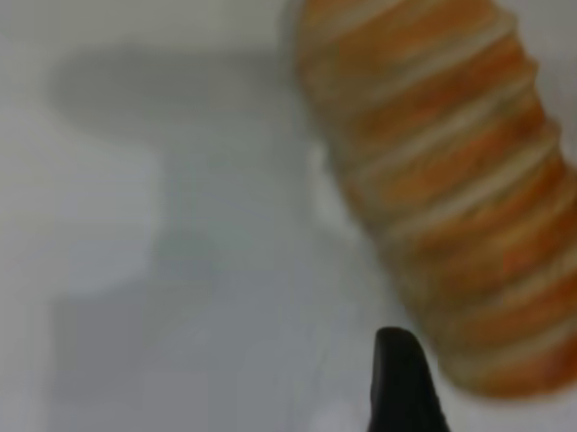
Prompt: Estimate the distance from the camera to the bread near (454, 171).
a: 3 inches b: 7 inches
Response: b

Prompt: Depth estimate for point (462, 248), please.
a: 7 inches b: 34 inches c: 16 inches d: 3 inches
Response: a

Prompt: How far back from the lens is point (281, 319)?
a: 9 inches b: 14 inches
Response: a

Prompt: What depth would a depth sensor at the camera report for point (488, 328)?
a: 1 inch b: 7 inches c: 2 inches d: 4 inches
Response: b

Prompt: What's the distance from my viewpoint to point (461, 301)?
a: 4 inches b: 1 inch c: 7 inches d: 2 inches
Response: c

